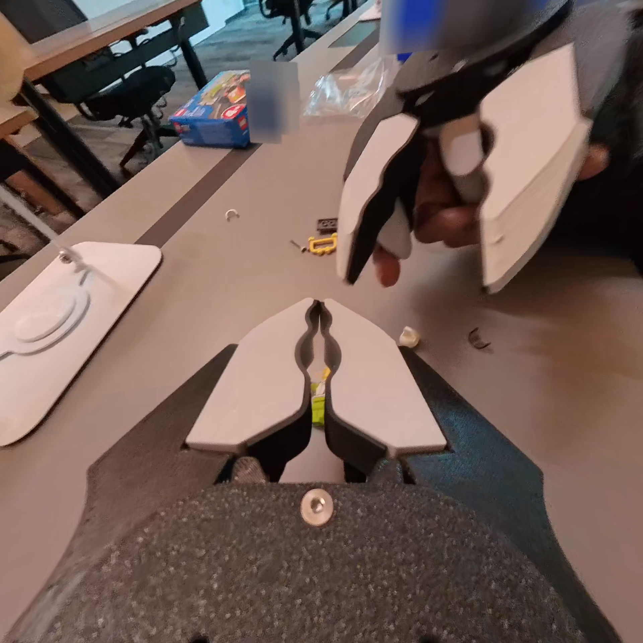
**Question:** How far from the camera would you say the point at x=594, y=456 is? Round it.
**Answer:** 15 centimeters.

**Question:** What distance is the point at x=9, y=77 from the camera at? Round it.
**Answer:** 21 centimeters.

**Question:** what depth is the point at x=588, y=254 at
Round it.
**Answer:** 21 centimeters.

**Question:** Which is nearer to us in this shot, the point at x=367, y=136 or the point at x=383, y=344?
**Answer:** The point at x=383, y=344.

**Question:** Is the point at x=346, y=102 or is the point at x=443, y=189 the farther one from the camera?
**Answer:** The point at x=346, y=102.

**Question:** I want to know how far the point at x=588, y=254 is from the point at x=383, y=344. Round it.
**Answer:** 23 centimeters.

